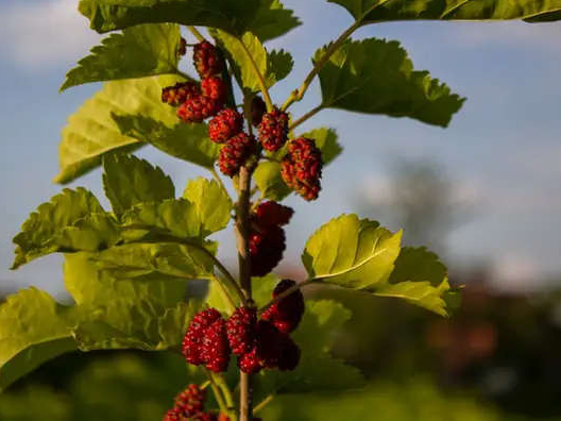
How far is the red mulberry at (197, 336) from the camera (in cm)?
59.2
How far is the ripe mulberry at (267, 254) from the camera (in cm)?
61.0
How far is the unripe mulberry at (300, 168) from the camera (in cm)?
57.6
